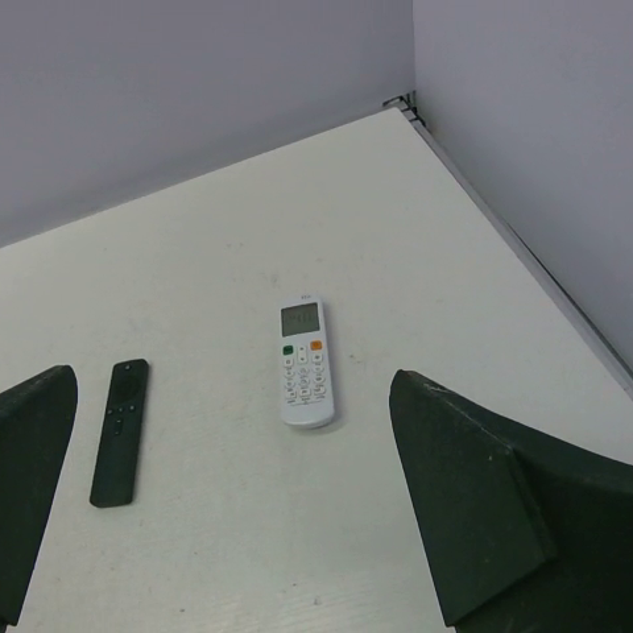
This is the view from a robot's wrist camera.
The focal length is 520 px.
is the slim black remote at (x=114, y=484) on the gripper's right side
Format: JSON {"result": false}
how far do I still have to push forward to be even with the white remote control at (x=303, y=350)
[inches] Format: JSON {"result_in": 8.0}
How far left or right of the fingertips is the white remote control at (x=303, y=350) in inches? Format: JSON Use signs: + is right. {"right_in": 2.4}
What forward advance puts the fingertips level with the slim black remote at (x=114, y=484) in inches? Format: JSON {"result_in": 3.8}
